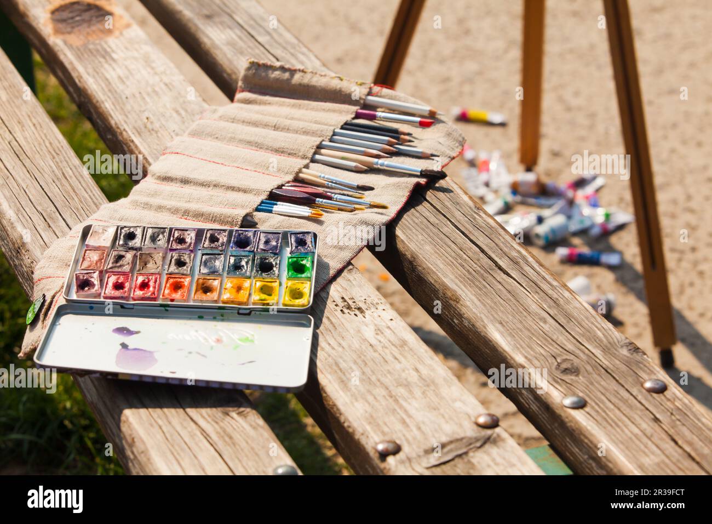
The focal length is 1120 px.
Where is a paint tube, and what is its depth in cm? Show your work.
Location: (589, 256)
Opposite edges: (556, 254), (622, 260)
Size in pixels = sqrt((622 - 556)^2 + (260 - 254)^2) = 66 px
Physical size: about 10.2 cm
Depth = focal length * physical size / size in pixels = 1120 * 10.2 / 66 = 173.1 cm
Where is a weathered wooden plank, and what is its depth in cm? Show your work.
Location: (394, 393)
Opposite edges: (315, 315), (494, 474)
Size in pixels = sqrt((494 - 315)^2 + (474 - 315)^2) = 239 px
Physical size: about 18.0 cm
Depth = focal length * physical size / size in pixels = 1120 * 18.0 / 239 = 84.4 cm
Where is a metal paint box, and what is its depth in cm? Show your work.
Location: (188, 326)
Opposite edges: (47, 330), (312, 324)
Size in pixels = sqrt((312 - 47)^2 + (330 - 324)^2) = 265 px
Physical size: about 20.6 cm
Depth = focal length * physical size / size in pixels = 1120 * 20.6 / 265 = 87.1 cm
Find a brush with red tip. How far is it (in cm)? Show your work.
Location: (393, 118)
Opposite edges: (356, 113), (434, 123)
Size in pixels = sqrt((434 - 356)^2 + (123 - 113)^2) = 79 px
Physical size: about 7.7 cm
Depth = focal length * physical size / size in pixels = 1120 * 7.7 / 79 = 109.2 cm
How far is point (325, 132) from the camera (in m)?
1.073
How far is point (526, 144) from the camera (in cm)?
186.8
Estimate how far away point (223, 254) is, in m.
0.920
